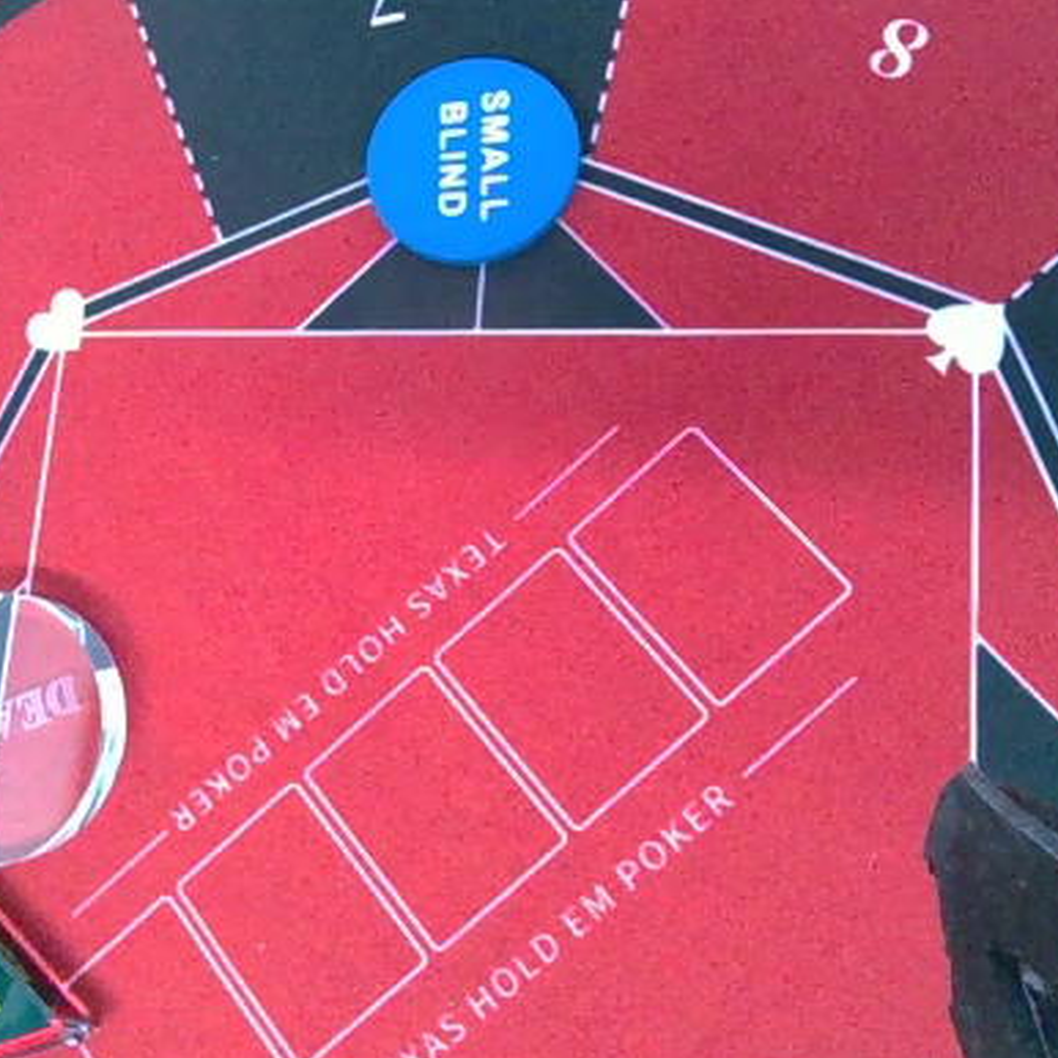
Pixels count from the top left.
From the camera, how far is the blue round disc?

0.239 m

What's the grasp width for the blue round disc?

0.048 m

